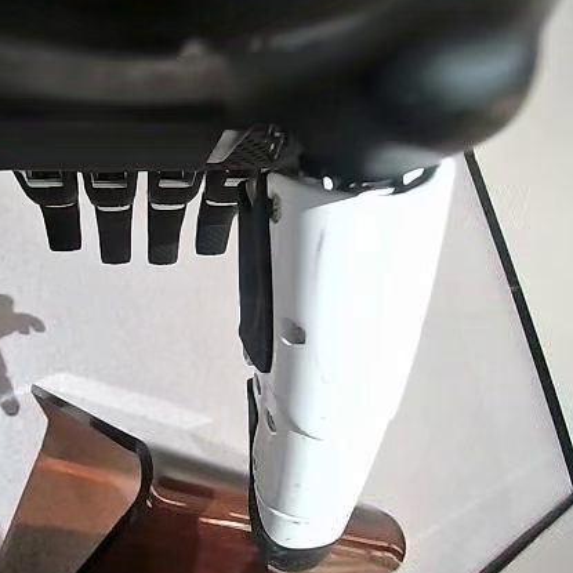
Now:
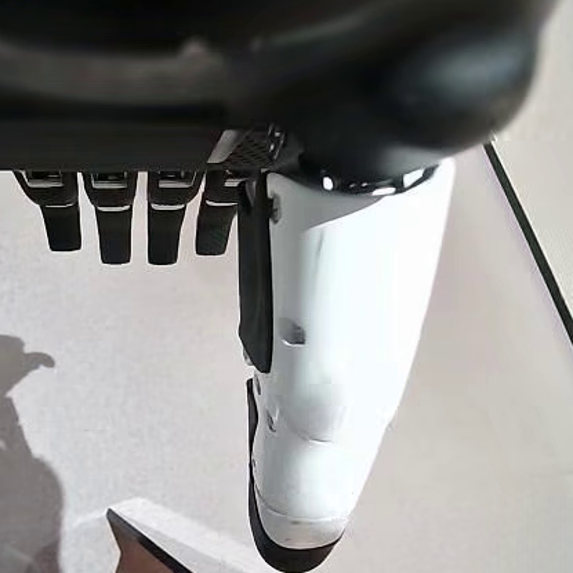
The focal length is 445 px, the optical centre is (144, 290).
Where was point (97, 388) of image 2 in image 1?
[7, 277]
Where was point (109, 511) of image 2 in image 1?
[34, 387]
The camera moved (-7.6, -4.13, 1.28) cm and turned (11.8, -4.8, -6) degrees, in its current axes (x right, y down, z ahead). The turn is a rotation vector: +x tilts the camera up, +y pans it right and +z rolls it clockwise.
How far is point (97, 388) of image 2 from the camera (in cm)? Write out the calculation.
In image 1: (7, 277)
Lens distortion: small
With the camera's turn undone = (7, 277) rotated by (-11.8, 4.8, 6) degrees = (43, 356)
Parallax in x = 43 − 97 = -54 px
Pixels from centre = 43 − 144 = -101 px
Depth = (focal length × move right − pixels from centre × move ahead) / parallax = (445 × (-7.6) − (-101) × 1.28) / (-54) = (-3382 − (-129.28)) / (-54) = -3252.72 / (-54) = 60.2 cm
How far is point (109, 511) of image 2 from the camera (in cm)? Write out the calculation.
In image 1: (34, 387)
Lens distortion: small
With the camera's turn undone = (34, 387) rotated by (-11.8, 4.8, 6) degrees = (52, 475)
Parallax in x = 52 − 109 = -57 px
Pixels from centre = 52 − 144 = -92 px
Depth = (focal length × move right − pixels from centre × move ahead) / parallax = (445 × (-7.6) − (-92) × 1.28) / (-57) = (-3382 − (-117.76)) / (-57) = -3264.24 / (-57) = 57.3 cm
